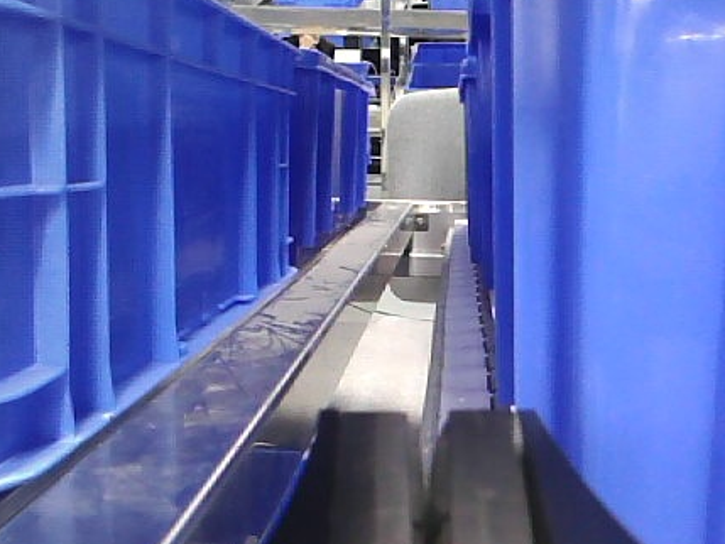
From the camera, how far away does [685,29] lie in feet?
0.52

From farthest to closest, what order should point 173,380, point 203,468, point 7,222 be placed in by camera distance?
1. point 173,380
2. point 203,468
3. point 7,222

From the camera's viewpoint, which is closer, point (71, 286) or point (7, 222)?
point (7, 222)

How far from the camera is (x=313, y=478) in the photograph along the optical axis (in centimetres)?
9.2

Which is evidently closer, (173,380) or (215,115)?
(173,380)

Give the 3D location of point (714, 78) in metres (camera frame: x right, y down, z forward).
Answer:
(0.070, -0.039, 0.162)

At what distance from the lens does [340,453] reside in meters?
0.10

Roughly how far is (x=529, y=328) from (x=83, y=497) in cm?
14.3

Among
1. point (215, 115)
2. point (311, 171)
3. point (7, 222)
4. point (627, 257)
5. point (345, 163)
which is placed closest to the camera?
point (627, 257)

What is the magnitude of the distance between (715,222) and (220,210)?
31.2 cm

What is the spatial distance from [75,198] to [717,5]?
0.20m

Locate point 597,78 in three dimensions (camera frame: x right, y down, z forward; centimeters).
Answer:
(5.0, -4.2, 17.5)

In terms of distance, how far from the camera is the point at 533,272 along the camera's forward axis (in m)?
0.19

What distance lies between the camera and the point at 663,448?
0.594 feet

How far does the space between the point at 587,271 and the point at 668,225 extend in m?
0.02

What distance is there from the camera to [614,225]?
0.17m

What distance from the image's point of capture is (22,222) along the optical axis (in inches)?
9.76

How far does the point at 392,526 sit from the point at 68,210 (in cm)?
21.1

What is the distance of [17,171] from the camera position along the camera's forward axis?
0.24 meters

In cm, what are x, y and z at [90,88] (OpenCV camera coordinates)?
(-8.7, -5.9, 27.5)

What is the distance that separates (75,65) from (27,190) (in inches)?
1.81

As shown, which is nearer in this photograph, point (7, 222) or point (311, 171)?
point (7, 222)

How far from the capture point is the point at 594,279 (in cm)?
17.6
